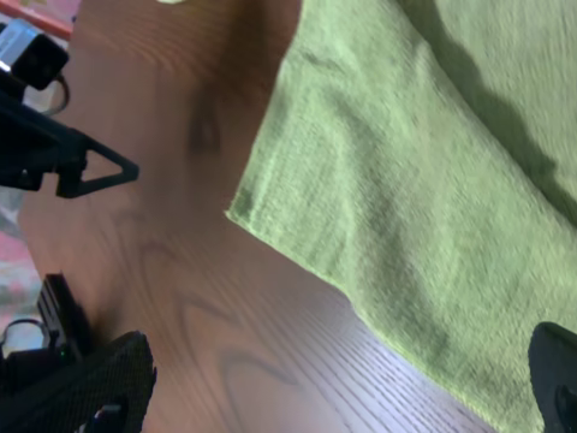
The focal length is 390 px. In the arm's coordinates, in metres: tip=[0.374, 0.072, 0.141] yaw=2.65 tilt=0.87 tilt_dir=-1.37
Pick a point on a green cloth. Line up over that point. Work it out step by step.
Green cloth: at (420, 188)
Going straight down, the gripper lands at: (500, 323)
Gap right in the image ≈ -0.045 m
Gap up in the image ≈ 0.085 m
Image right, in the arm's axes = (cos(yaw), sin(yaw)) = (cos(2.65), sin(2.65)) = (-0.882, 0.472)
Image up, in the arm's axes = (-sin(yaw), cos(yaw)) = (-0.472, -0.882)
Move = gap right · image right + gap up · image up = -0.045 · (-0.882, 0.472) + 0.085 · (-0.472, -0.882) = (0.000, -0.096) m
Goal = tip + move = (0.374, 0.072) + (0.000, -0.096) = (0.374, -0.024) m
Length of the move = √(0.000² + (-0.096)²) = 0.096 m
Lined up already (within 0.02 m)? 0.096 ≥ 0.02, so no
